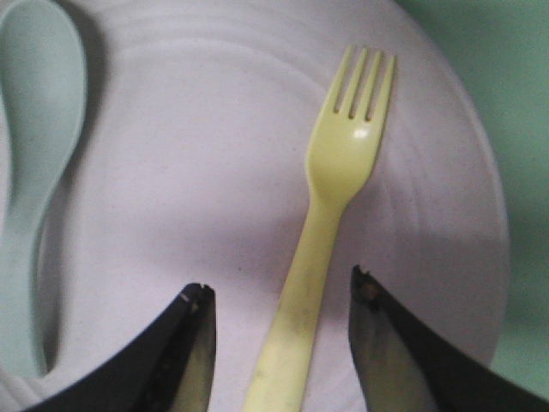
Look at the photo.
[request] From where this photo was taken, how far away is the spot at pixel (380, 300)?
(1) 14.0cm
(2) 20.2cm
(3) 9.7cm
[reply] (3) 9.7cm
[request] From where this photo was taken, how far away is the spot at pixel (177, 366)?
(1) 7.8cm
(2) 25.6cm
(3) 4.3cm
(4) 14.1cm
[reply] (1) 7.8cm
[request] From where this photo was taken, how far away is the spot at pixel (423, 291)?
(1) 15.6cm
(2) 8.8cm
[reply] (1) 15.6cm
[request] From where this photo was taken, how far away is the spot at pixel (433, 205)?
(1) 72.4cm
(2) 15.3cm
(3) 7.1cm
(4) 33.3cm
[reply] (2) 15.3cm
